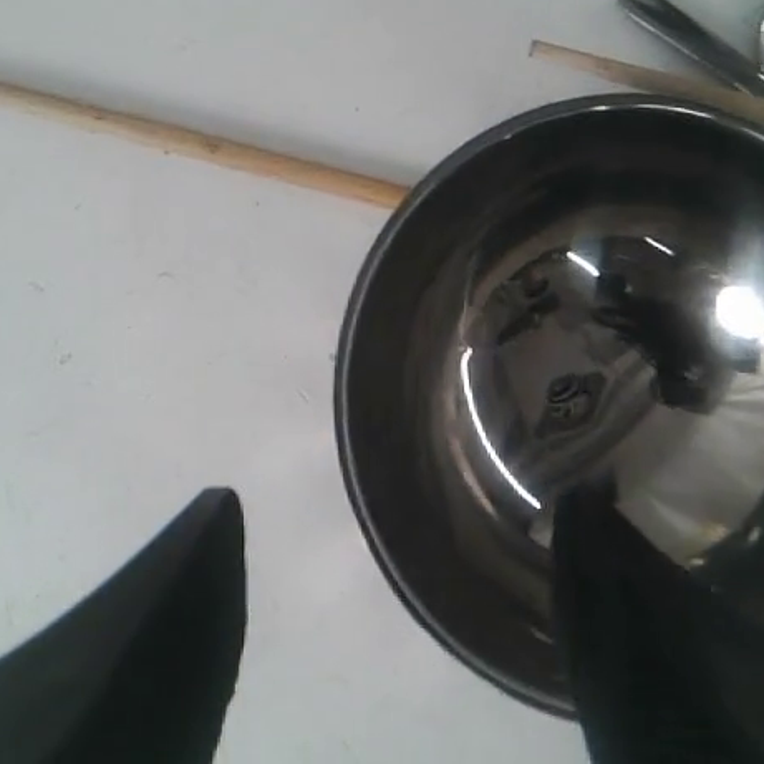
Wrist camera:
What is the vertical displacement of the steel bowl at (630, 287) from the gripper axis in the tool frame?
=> Up 0.016 metres
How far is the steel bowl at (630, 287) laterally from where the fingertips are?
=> Right 0.052 metres
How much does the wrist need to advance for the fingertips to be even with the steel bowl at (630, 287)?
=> 0.075 metres
